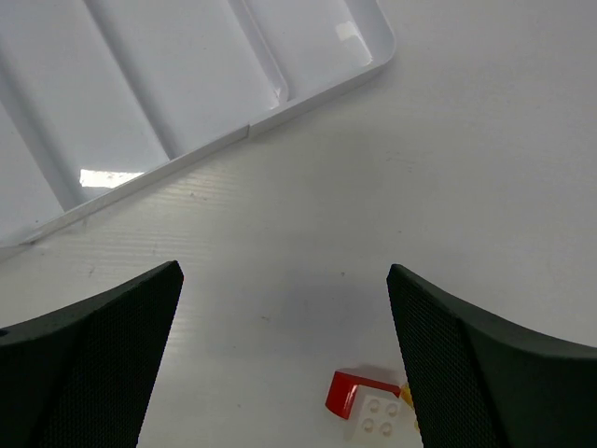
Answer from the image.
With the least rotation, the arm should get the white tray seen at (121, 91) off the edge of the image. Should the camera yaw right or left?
right
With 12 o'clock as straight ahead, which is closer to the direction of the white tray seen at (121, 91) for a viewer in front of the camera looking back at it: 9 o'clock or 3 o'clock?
3 o'clock
